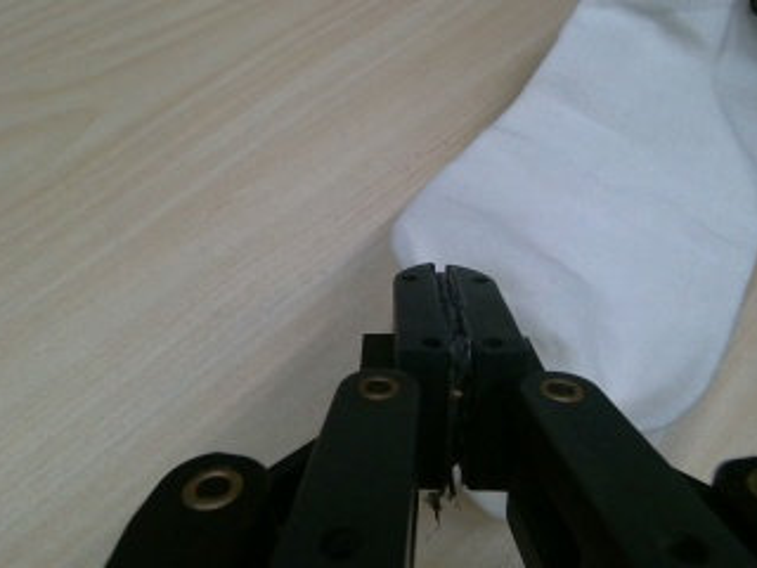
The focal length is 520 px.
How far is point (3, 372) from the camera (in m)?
0.135
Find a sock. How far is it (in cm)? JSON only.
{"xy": [602, 202], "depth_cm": 13.2}
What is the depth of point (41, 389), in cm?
13.4
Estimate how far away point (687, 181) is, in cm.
13.7
